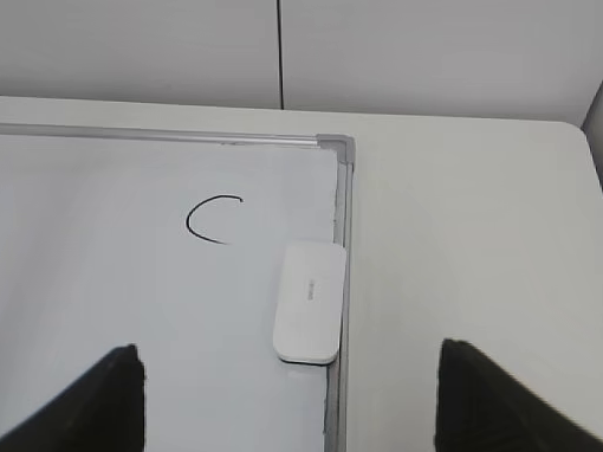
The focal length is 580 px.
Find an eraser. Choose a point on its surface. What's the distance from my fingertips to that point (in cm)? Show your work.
Where the fingertips would meet: at (289, 384), depth ≈ 12.1 cm
Eraser: at (310, 302), depth ≈ 55.1 cm
Forward = object depth - fingertip depth = 55.1 - 12.1 = 43.0 cm
Right of the fingertips ≈ 1.6 cm
Down from the fingertips ≈ 1.3 cm
Straight-line distance = √(forward² + right² + down²) = √(43.0² + 1.6² + 1.3²) = 43.0 cm
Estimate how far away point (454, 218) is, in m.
0.65
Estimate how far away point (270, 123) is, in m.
0.75
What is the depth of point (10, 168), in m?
0.71
